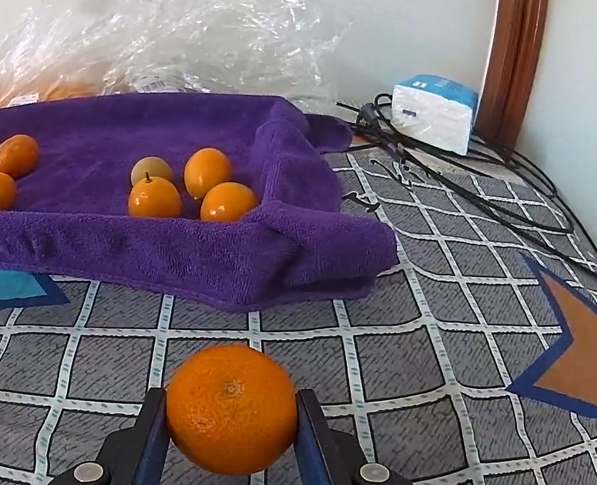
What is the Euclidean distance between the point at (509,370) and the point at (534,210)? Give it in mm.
223 millimeters
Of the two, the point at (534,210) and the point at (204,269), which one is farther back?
the point at (534,210)
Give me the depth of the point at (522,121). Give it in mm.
494 millimeters
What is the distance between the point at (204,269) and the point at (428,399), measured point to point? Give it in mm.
117 millimeters
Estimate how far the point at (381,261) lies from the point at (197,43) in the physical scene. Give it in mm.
348 millimeters
